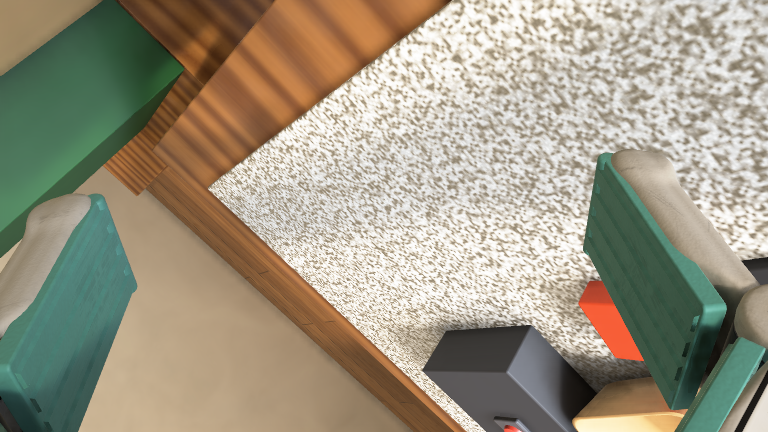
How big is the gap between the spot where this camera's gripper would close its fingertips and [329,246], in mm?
514

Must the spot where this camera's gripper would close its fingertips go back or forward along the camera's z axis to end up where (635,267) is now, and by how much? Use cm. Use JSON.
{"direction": "back", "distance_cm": 2.1}

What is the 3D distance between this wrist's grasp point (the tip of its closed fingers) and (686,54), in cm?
22.3

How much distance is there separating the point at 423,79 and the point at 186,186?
258.7 centimetres

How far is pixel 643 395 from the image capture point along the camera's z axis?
477 mm

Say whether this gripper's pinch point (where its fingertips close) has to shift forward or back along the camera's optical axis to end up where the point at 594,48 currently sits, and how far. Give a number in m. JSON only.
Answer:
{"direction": "forward", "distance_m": 0.181}

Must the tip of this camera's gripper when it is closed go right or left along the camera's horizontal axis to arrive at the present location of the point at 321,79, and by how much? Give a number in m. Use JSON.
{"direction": "left", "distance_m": 0.039}

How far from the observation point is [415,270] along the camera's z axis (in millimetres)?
585

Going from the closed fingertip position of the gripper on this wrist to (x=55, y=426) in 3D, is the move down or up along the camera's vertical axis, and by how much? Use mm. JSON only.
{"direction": "down", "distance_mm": 32}

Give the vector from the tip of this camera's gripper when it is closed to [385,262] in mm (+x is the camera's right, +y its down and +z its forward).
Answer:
(7, 42, 470)

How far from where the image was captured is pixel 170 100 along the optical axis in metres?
0.896

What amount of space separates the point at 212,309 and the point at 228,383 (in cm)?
36.4

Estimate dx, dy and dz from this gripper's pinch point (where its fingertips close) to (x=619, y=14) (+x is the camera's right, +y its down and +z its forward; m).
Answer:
(0.112, -0.092, 0.161)

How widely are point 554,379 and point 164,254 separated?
9.329ft

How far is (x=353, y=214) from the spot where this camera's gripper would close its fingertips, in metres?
0.437

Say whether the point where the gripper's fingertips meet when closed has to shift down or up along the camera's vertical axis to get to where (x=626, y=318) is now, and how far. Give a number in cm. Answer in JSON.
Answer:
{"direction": "down", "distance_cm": 1.8}

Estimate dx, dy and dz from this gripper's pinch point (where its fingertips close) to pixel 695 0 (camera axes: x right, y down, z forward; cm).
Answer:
(13.5, -9.0, 13.8)

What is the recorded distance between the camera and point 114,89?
0.762 m

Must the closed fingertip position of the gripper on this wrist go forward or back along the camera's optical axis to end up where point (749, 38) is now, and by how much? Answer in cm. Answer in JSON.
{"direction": "forward", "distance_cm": 13.7}

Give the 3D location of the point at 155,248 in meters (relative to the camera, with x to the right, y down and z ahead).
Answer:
(-1.082, 0.154, 3.112)
